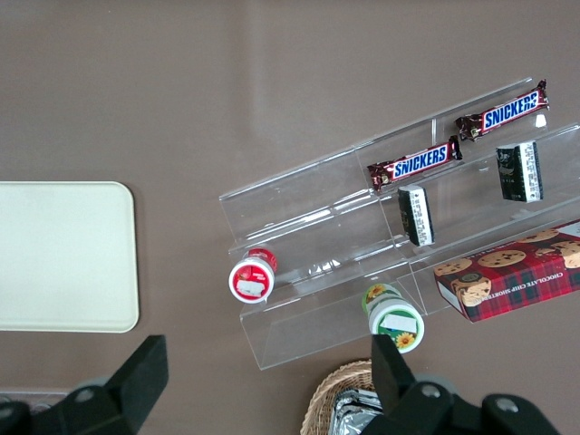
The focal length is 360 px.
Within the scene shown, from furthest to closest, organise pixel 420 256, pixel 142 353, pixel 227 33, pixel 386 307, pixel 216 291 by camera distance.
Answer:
pixel 216 291 > pixel 227 33 > pixel 420 256 > pixel 386 307 > pixel 142 353

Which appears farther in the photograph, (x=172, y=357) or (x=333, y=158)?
(x=172, y=357)

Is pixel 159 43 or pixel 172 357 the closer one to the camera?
pixel 159 43

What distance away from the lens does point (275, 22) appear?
550 mm

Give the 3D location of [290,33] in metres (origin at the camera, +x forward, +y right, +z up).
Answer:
(0.549, -0.008, 0.277)

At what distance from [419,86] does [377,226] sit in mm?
224

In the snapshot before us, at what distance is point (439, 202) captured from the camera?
0.572 metres

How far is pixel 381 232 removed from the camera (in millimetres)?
585

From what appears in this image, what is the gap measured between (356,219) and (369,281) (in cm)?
10.1

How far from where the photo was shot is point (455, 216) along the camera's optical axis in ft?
1.884

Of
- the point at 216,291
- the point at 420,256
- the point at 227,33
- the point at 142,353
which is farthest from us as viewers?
the point at 216,291

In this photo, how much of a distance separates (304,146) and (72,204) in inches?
15.59

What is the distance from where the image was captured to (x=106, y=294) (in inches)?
24.09

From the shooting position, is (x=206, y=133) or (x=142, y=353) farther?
(x=206, y=133)

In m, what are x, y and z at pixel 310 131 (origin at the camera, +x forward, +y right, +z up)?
(0.565, 0.023, 0.131)

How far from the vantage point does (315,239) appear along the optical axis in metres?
0.586

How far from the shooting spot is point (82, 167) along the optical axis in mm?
590

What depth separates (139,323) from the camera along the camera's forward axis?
0.617 m

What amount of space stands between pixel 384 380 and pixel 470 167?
0.511 m

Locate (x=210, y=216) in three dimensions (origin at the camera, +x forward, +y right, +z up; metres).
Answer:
(0.588, -0.139, -0.002)

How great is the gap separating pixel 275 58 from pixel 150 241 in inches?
14.05

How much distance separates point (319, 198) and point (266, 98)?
0.178m

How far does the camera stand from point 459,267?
0.421m
